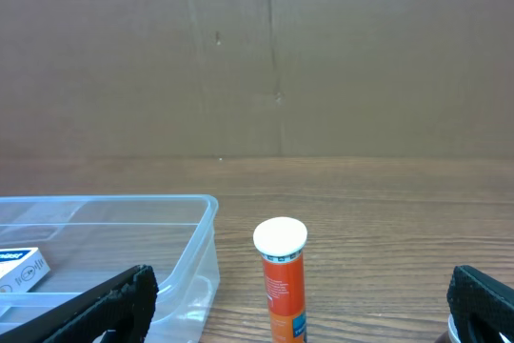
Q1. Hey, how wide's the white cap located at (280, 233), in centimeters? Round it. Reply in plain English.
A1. The white cap located at (280, 233) measures 3 cm across.

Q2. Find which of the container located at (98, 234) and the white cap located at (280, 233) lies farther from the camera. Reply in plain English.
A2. Between the container located at (98, 234) and the white cap located at (280, 233), the more distant from the lens is the container.

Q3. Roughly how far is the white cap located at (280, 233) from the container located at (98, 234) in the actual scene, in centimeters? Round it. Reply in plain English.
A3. In the real scene, the white cap located at (280, 233) and the container located at (98, 234) are separated by 27 cm, point to point.

